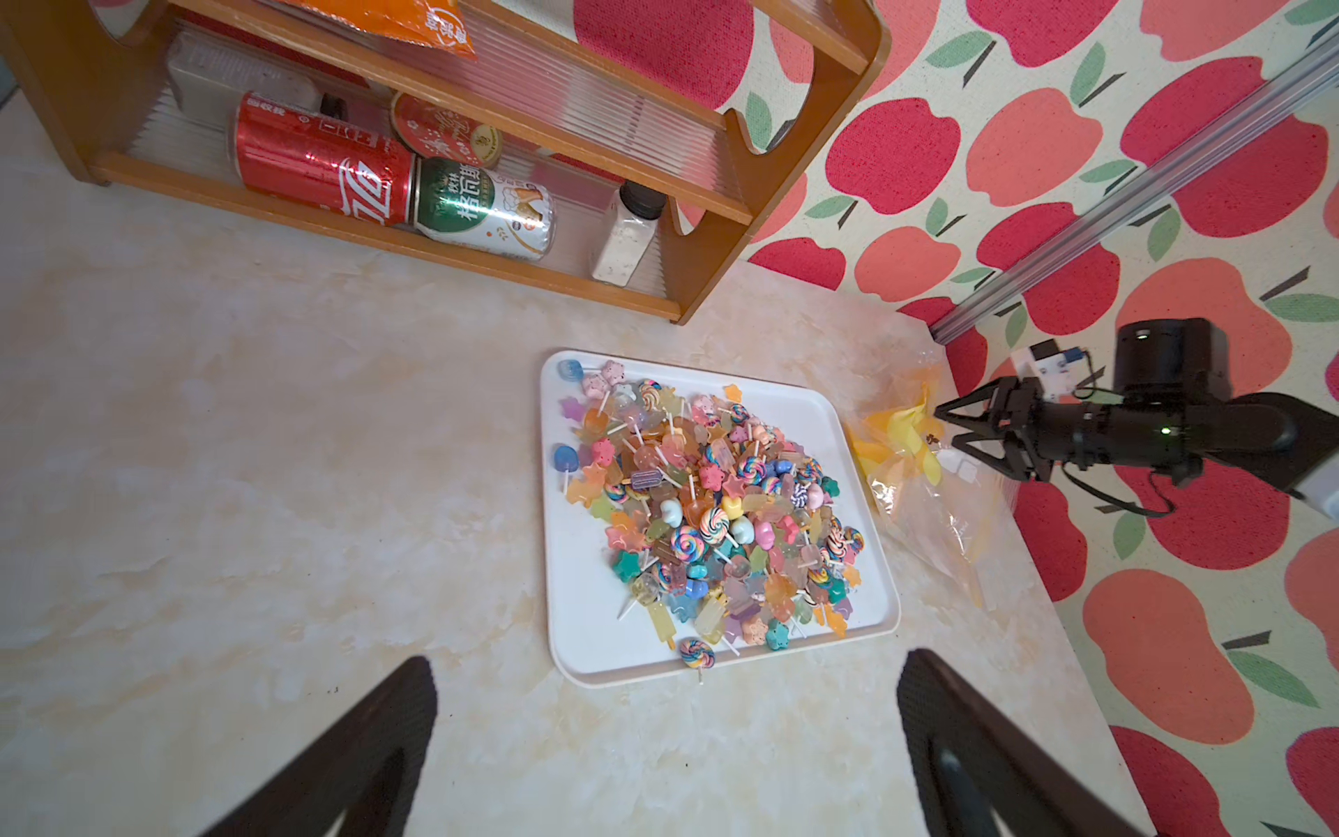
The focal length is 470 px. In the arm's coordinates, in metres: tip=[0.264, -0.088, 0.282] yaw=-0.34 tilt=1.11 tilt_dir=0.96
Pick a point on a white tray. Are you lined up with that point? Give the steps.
White tray: at (607, 652)
Where the gripper would land, going straight down: (467, 715)
Error right in the image: about 0.091 m
Error up in the image: about 0.039 m
Image right, in the arm's axes = (cos(yaw), sin(yaw)) = (cos(-0.34), sin(-0.34)) = (0.943, -0.333)
Image up, in the arm's axes = (-sin(yaw), cos(yaw)) = (0.333, 0.943)
Move = error right * image right + error up * image up = 0.091 * (0.943, -0.333) + 0.039 * (0.333, 0.943) = (0.099, 0.006) m
New position = tip + move = (0.264, -0.088) + (0.099, 0.006) = (0.363, -0.082) m
Length of the move = sqrt(0.099^2 + 0.006^2) = 0.099 m
Lined up (within 0.02 m)? 0.099 >= 0.02, so no
